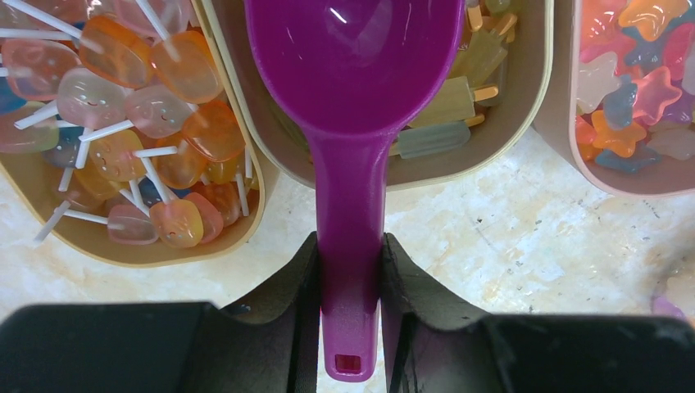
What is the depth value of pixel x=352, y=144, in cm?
10.5 cm
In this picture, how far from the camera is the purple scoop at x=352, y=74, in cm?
10.3 cm
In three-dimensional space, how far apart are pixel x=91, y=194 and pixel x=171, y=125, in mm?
55 mm
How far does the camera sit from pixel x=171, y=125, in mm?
132 mm
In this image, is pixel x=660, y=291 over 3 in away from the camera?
yes
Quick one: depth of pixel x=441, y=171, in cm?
14.2 cm
